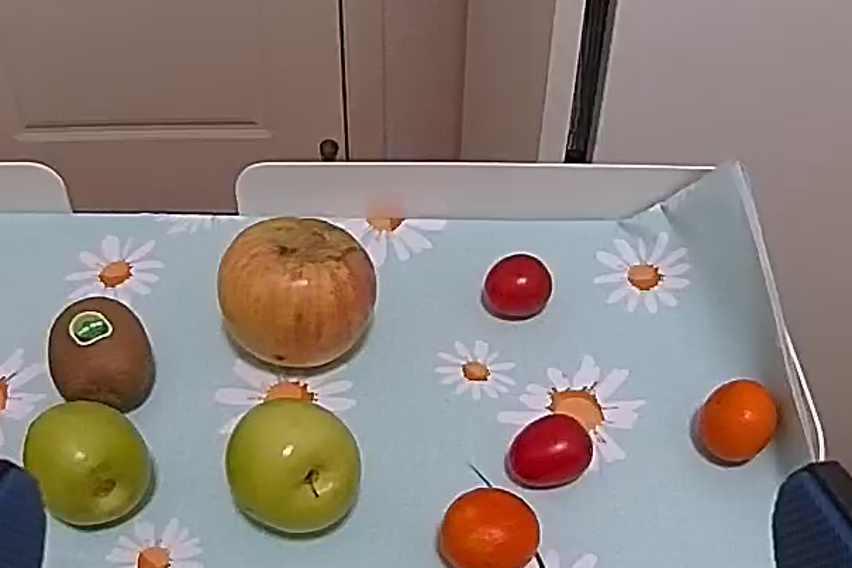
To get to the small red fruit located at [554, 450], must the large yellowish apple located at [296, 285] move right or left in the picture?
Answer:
Right
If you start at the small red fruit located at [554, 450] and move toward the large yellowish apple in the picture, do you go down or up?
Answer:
Up
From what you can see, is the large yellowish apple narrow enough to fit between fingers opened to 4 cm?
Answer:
No
